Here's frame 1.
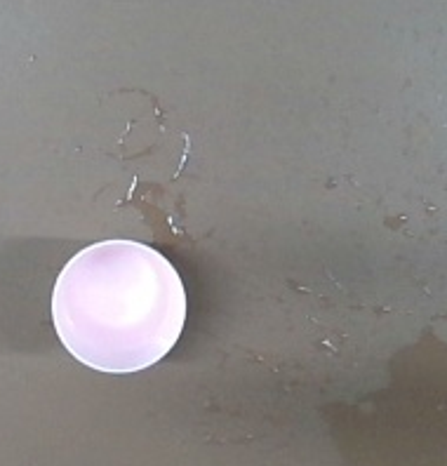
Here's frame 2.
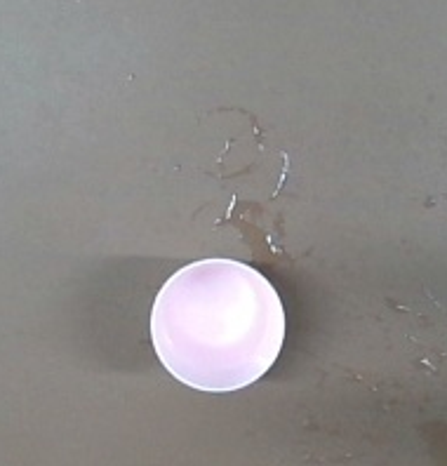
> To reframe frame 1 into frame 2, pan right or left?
left
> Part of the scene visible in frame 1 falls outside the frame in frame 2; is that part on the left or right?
right
